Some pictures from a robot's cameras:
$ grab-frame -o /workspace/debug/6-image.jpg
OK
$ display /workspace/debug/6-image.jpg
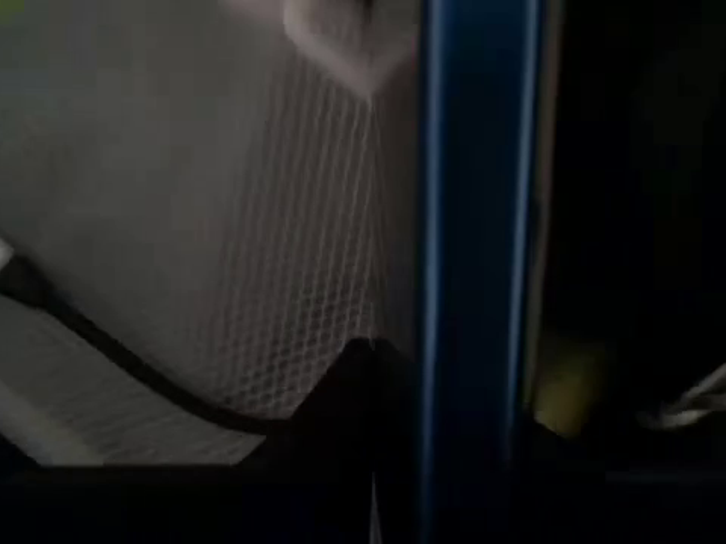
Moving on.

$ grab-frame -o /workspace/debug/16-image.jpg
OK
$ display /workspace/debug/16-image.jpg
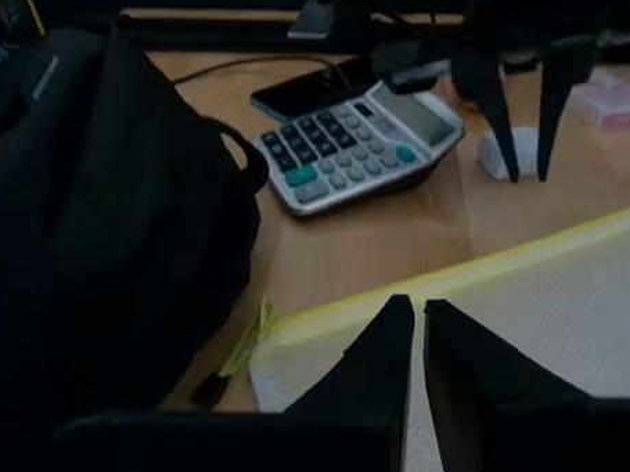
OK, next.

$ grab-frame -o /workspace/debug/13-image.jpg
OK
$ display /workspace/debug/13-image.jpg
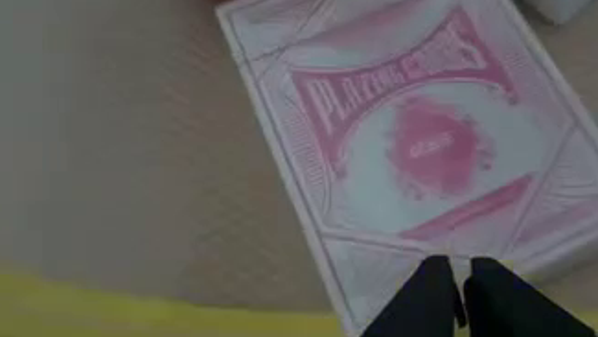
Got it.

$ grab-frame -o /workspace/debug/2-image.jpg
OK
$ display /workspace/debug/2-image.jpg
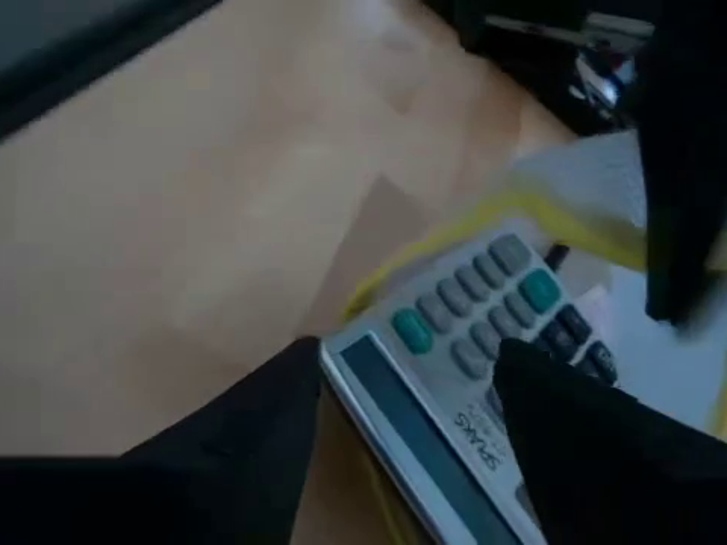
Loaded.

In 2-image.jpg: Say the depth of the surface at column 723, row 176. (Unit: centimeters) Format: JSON {"result_cm": 13.9}
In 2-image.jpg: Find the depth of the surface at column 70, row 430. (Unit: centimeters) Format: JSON {"result_cm": 13.5}
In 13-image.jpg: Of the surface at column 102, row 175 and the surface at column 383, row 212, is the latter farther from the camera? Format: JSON {"result": false}
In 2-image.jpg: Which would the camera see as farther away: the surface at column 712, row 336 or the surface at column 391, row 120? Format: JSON {"result": "surface at column 391, row 120"}
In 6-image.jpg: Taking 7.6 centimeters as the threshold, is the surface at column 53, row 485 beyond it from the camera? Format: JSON {"result": false}
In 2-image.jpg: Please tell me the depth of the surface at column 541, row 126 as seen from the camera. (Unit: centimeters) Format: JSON {"result_cm": 42.8}
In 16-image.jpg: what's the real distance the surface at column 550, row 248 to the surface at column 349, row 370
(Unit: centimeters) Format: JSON {"result_cm": 26.6}
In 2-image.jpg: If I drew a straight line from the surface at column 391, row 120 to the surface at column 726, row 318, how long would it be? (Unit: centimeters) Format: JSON {"result_cm": 21.3}
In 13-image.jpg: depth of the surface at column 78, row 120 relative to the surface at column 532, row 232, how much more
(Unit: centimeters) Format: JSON {"result_cm": 4.7}
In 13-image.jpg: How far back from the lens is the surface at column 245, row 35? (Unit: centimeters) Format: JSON {"result_cm": 16.6}
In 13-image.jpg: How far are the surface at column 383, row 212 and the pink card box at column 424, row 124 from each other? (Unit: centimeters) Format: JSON {"result_cm": 2.5}
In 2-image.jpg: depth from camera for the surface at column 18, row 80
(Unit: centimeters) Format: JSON {"result_cm": 17.9}
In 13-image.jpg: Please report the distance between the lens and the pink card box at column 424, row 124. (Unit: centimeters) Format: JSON {"result_cm": 14.5}
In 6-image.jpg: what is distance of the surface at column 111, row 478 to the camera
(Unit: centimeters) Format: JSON {"result_cm": 3.6}
